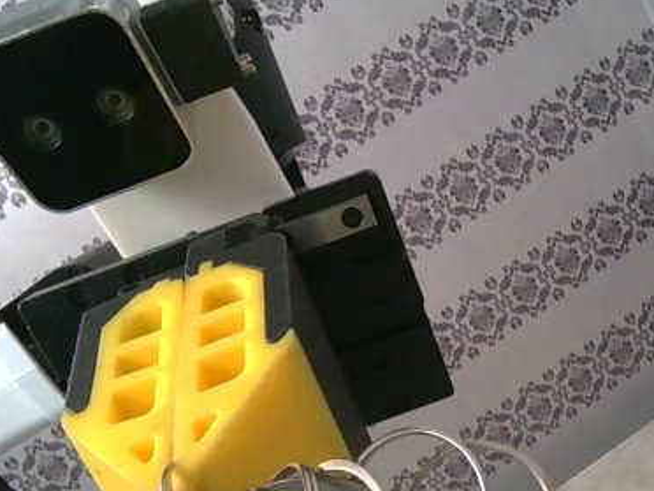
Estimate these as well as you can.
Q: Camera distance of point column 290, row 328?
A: approx. 13.8 cm
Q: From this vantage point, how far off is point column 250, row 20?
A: approx. 25.6 cm
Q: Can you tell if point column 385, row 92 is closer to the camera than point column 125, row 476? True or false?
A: false
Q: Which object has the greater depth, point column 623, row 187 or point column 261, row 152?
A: point column 623, row 187
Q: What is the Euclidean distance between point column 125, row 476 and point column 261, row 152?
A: approx. 9.9 cm
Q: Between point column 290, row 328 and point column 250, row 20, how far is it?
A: approx. 15.2 cm
